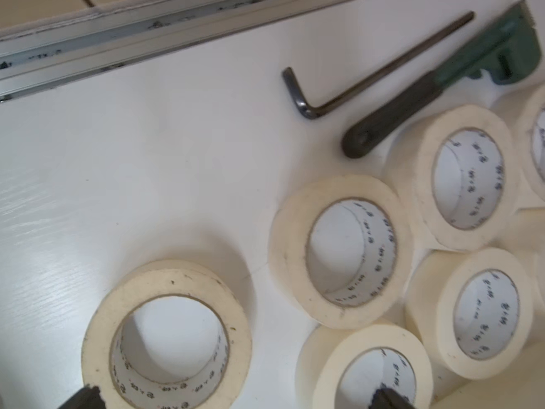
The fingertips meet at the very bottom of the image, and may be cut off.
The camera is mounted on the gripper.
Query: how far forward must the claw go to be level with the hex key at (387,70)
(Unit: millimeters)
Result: 225 millimeters
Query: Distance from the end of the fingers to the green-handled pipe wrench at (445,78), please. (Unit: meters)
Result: 0.313 meters
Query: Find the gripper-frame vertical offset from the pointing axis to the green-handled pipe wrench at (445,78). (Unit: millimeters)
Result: up 100 millimeters
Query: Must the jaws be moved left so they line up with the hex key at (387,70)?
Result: no
